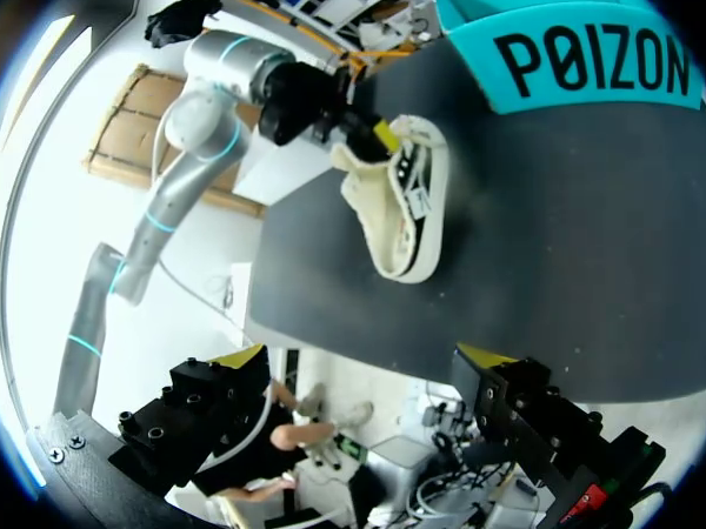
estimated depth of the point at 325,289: 47.2 centimeters
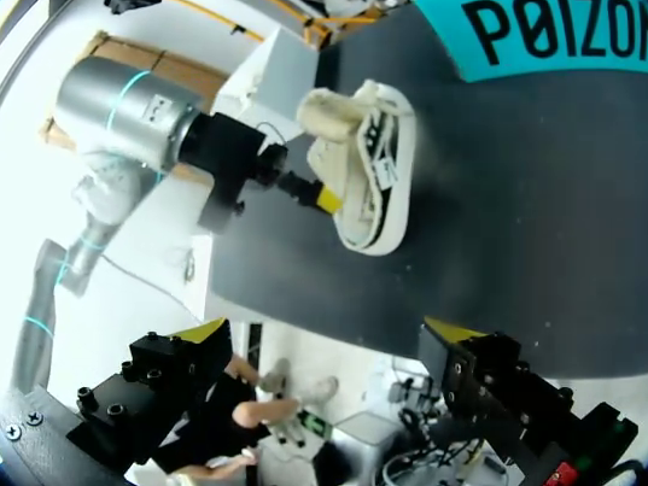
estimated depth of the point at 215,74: 135.4 centimeters
